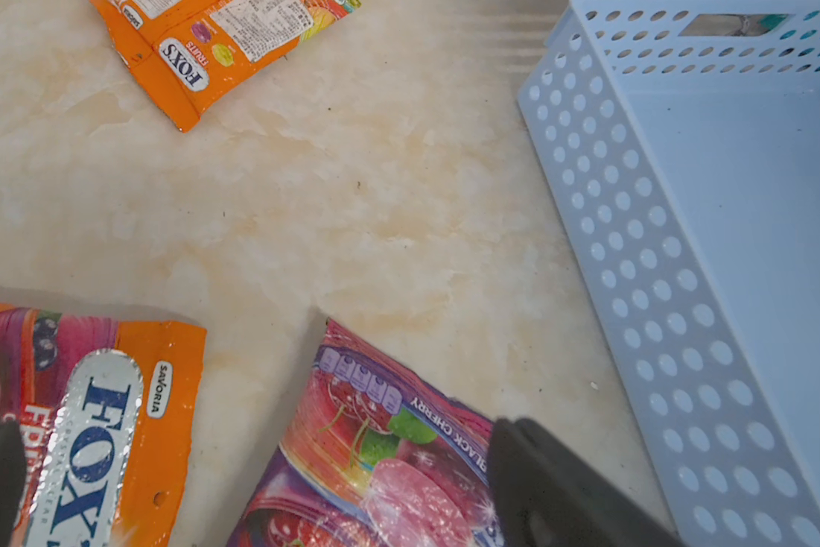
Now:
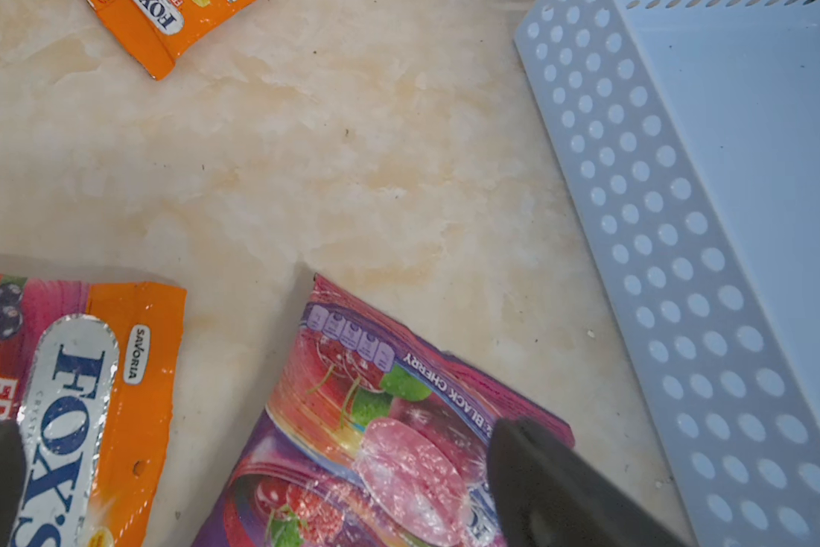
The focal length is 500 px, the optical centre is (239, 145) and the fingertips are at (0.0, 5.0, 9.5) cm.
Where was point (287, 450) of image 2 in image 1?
[299, 486]
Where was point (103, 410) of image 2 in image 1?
[127, 442]
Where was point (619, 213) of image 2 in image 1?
[617, 268]
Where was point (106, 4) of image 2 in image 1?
[138, 62]
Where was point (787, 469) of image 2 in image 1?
[781, 523]
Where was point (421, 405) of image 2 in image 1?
[427, 448]
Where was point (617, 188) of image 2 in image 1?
[615, 244]
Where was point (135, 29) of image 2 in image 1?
[165, 85]
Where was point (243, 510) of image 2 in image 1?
[257, 543]
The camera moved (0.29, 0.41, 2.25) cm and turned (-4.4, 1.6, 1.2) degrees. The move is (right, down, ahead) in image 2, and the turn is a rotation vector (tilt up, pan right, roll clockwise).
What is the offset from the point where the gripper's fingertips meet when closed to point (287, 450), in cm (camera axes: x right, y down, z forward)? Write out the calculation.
In image 1: (299, 486)
Lens distortion: small, but non-square pixels can throw off triangulation
Estimated depth: about 20.6 cm
Right of the camera: about 2.0 cm
Down from the camera: about 11.7 cm
Offset = (right, down, depth) - fingertips = (2.0, 11.7, 20.6) - (0.0, 5.0, 9.5) = (2.0, 6.7, 11.1) cm
Is that point where the fingertips would close? no
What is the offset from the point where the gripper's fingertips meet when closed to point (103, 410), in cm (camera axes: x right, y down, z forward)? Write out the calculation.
In image 1: (127, 442)
Lens distortion: small
With the camera's turn undone = (127, 442) rotated by (4.4, -1.6, -1.2) degrees = (123, 396)
Shift in x = 123 - 103 = 20 px
Pixels from centre = 123 - 239 = -116 px
Depth = (focal length * move right - pixels from centre * move ahead) / shift = (500 * 0.29 - (-116) * 2.25) / 20 = (145 - (-261)) / 20 = 406 / 20 = 20.3 cm
Right of the camera: about -5.6 cm
Down from the camera: about 10.1 cm
Offset = (right, down, depth) - fingertips = (-5.6, 10.1, 20.3) - (0.0, 5.0, 9.5) = (-5.6, 5.1, 10.8) cm
Is that point where the fingertips would close? no
